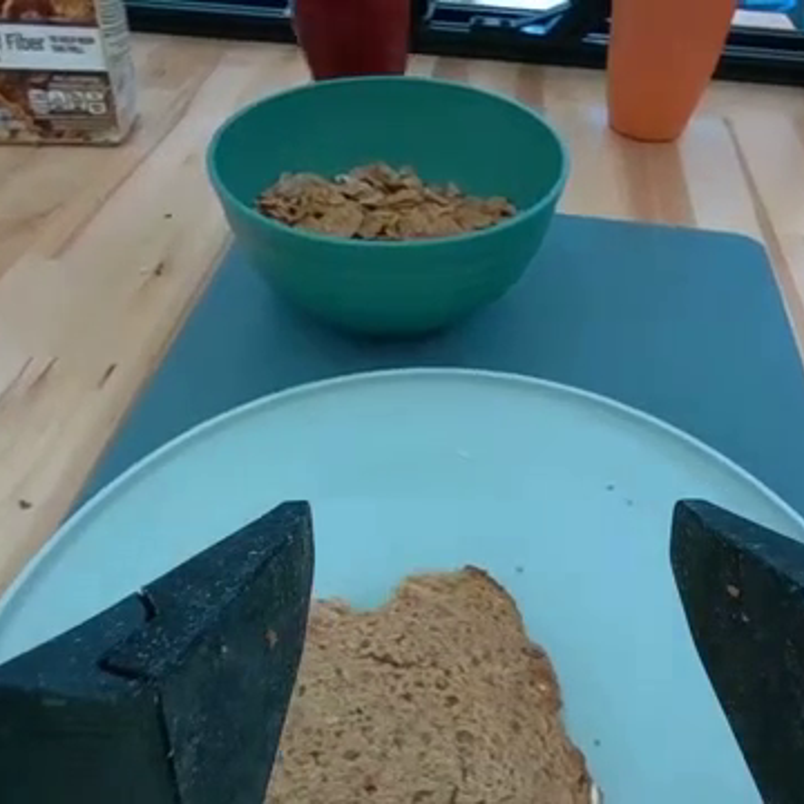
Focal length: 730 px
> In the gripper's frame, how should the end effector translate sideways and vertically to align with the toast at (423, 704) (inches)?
left: 0.5 in, down: 3.3 in
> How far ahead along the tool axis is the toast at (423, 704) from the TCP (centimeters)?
approx. 5.6 cm
